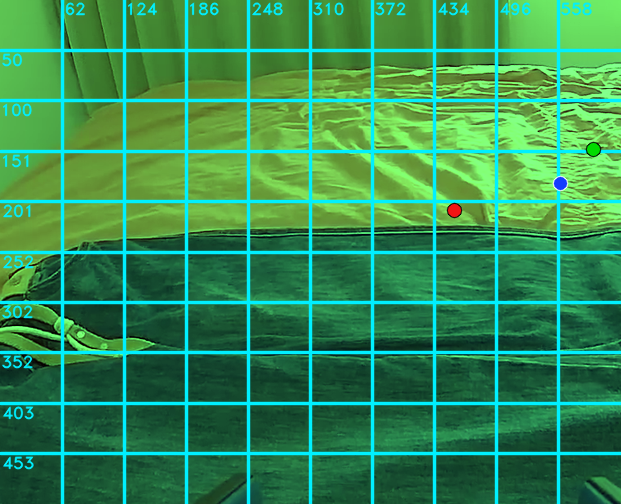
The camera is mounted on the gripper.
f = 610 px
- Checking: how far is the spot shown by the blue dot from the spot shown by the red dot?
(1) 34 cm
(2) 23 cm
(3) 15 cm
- 3
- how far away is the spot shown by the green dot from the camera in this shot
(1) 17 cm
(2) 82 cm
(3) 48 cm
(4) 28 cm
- 2
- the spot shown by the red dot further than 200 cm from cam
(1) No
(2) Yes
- 1
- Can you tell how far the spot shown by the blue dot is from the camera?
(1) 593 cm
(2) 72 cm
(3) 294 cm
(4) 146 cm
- 2
